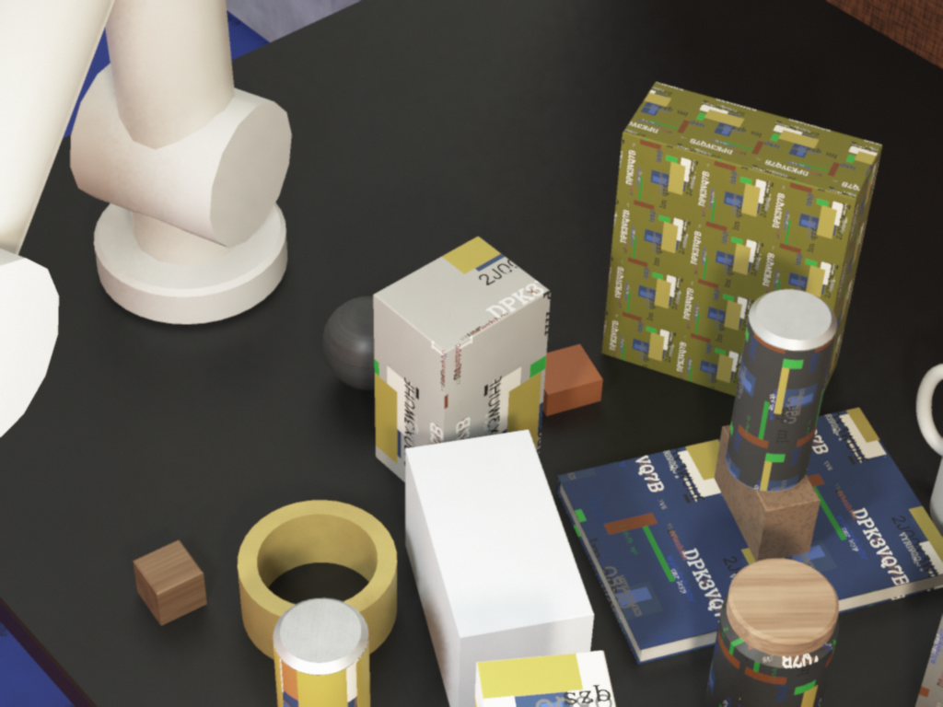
Q1. what is distance of the book at pixel column 697, row 546 to the camera
A rough figure will do.
A1. around 4 ft

Q2. Next: depth of the point at column 62, row 160 minus depth of the point at column 572, row 492. A rough figure will do.
A2. around 1 ft

Q3. The point at column 495, row 293 from the jar at pixel column 774, row 637, distance? A rough figure will do.
A3. around 1 ft

Q4. does the jar at pixel column 774, row 637 exceed 5 ft in distance from the camera
Return a boolean.
A4. false

Q5. Find the depth of the box at pixel column 727, row 229. A rough figure will do.
A5. around 4 ft

Q6. please estimate depth for the point at column 566, row 642
A rough figure will do.
A6. around 4 ft

